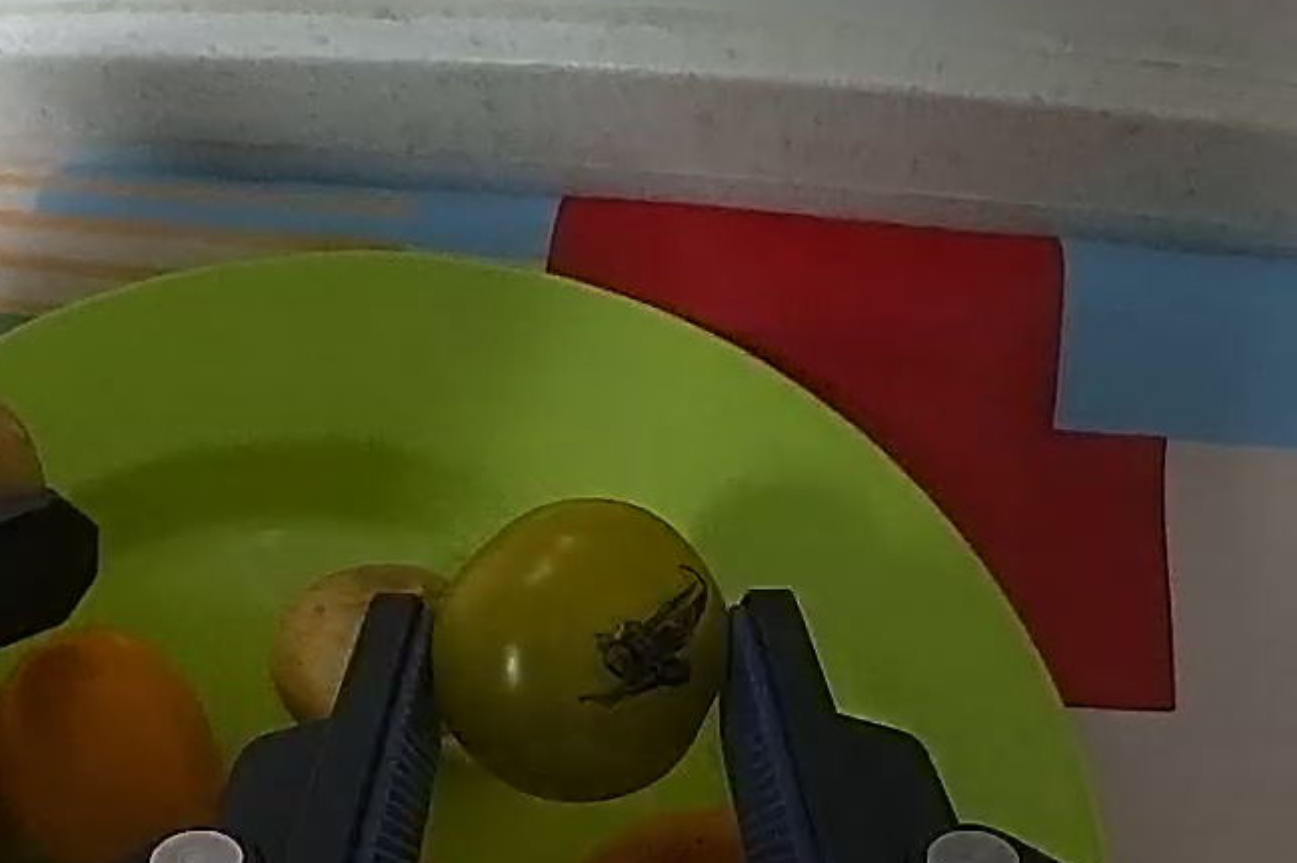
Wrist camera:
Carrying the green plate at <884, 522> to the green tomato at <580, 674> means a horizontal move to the left in the frame.
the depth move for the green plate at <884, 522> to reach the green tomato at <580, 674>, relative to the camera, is closer
